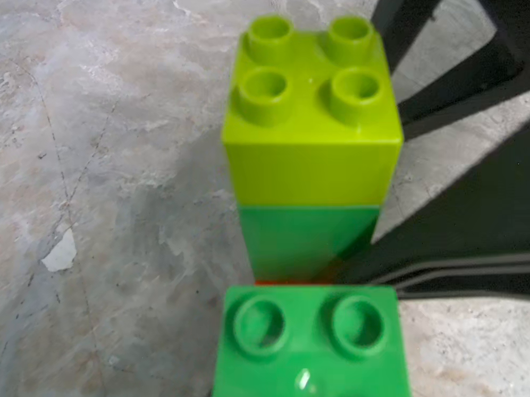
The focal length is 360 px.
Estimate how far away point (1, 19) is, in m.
0.30
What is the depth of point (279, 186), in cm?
6.7
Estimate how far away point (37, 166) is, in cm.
20.7
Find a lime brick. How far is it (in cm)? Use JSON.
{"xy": [312, 132], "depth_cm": 6.0}
